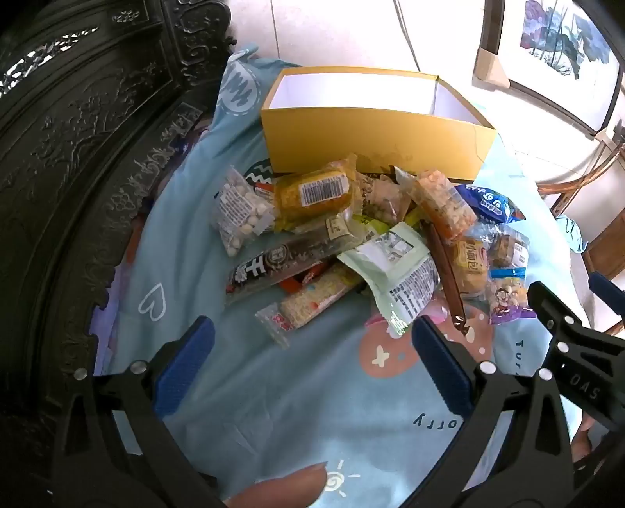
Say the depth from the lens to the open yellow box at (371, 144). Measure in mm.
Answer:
282 mm.
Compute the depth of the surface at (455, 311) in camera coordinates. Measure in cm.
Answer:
19.2 cm.
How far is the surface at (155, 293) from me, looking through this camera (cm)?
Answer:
24.9 cm.
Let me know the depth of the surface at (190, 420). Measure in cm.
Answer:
17.5 cm.
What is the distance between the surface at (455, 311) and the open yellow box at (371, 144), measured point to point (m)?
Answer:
0.221 m.
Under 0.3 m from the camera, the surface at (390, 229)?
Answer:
Yes.
